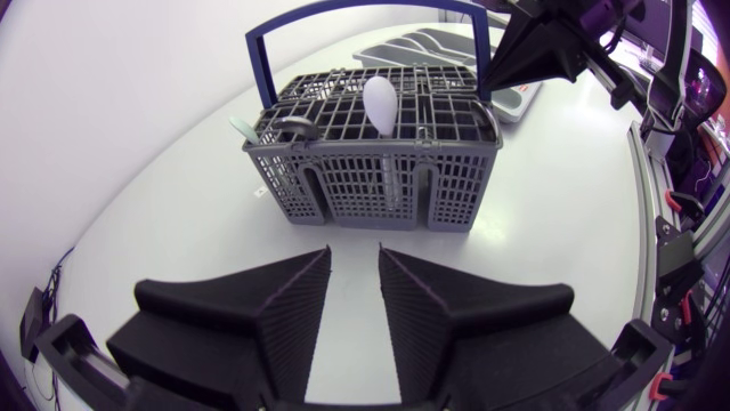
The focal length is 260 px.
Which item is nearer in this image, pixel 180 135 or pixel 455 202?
pixel 455 202

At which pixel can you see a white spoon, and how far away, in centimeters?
[379, 104], 18.7 centimeters

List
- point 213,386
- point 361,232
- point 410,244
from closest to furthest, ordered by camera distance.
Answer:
point 213,386 < point 410,244 < point 361,232

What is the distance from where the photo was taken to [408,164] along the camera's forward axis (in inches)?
7.90

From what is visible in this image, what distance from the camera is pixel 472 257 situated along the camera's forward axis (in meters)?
0.234

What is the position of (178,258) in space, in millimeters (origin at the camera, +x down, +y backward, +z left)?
(100, -288, 243)

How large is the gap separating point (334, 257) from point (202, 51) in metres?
0.582

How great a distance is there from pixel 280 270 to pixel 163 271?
33.5 cm

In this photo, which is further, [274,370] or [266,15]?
[266,15]

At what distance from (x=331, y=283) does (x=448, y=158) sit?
6.32 inches

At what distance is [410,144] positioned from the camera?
18.4cm

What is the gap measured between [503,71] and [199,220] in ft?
1.335

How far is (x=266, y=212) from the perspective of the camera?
0.319 meters

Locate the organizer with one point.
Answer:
(416,49)

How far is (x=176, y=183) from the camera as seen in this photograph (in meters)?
0.404

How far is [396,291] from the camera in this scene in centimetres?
7.9

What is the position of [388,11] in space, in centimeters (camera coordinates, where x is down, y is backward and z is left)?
(-74.1, -91.6, -14.5)

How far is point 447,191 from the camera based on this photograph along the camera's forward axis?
8.47 inches

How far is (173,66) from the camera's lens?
45.2cm
